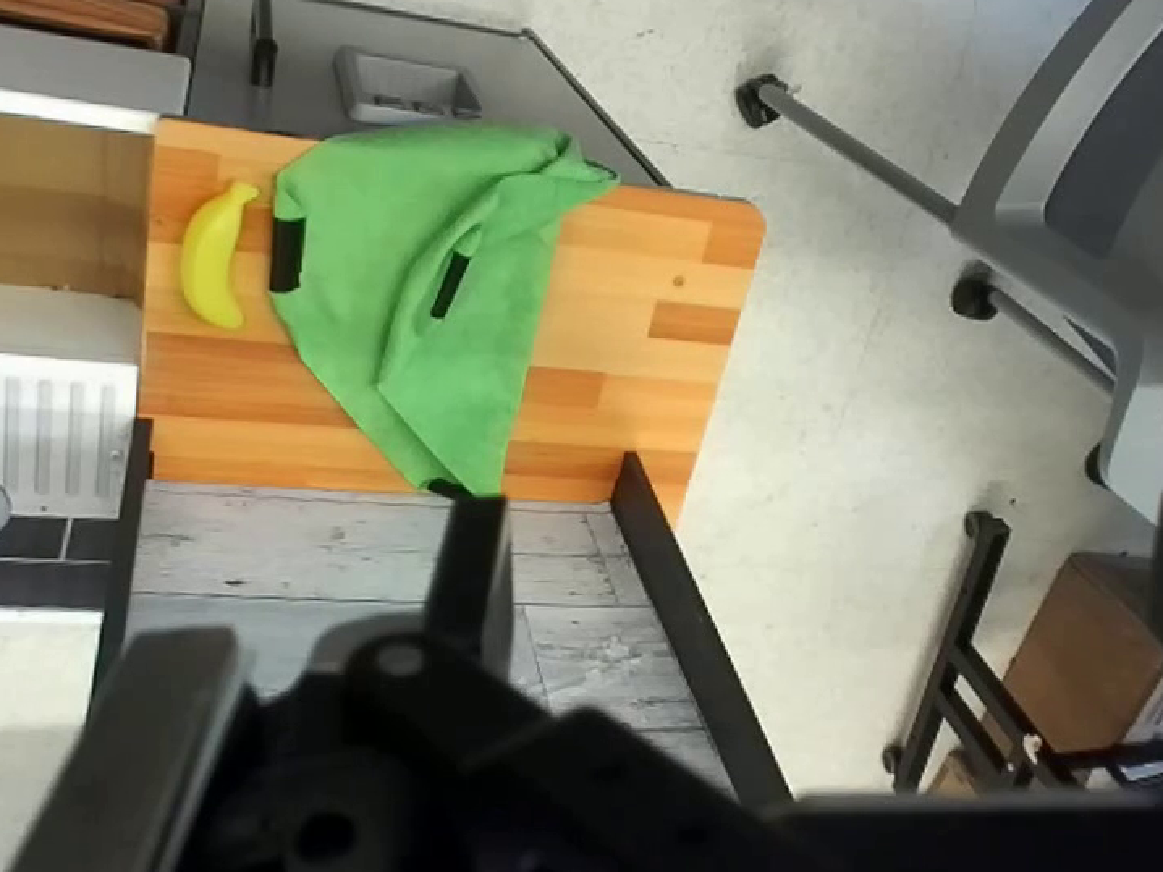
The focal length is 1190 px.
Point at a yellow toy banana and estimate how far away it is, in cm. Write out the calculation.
Pixel: (217, 222)
Opposite edges: (207, 321), (223, 191)
Apparent size = √((223 - 207)² + (321 - 191)²) = 131 px
Real size ≈ 7.9 cm
Depth = focal length × real size / apparent size = 1190 × 7.9 / 131 = 71.8 cm
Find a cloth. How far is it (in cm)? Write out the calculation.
Pixel: (424, 206)
Opposite edges: (354, 421), (467, 124)
Apparent size = √((467 - 354)² + (421 - 124)²) = 318 px
Real size ≈ 20.2 cm
Depth = focal length × real size / apparent size = 1190 × 20.2 / 318 = 75.6 cm
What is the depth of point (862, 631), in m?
1.717
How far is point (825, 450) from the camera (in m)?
1.544
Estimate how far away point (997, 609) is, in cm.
175.7
